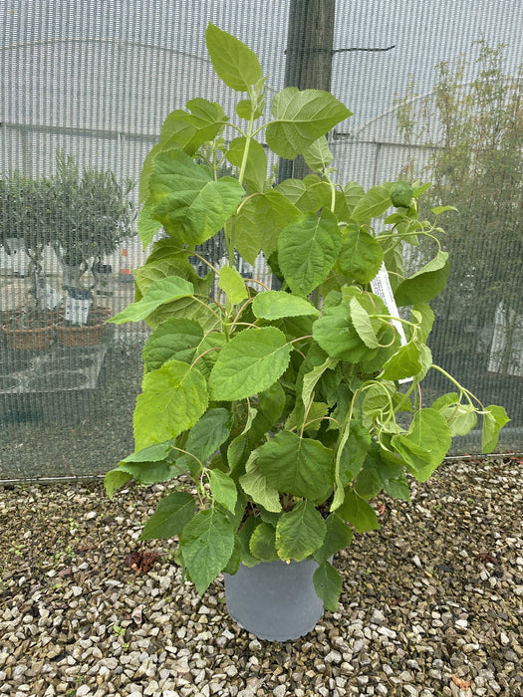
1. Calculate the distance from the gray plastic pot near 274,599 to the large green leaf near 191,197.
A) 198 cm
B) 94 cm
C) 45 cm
B
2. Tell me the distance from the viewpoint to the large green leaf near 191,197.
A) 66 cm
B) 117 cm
B
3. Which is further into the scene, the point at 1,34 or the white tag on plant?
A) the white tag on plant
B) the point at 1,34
B
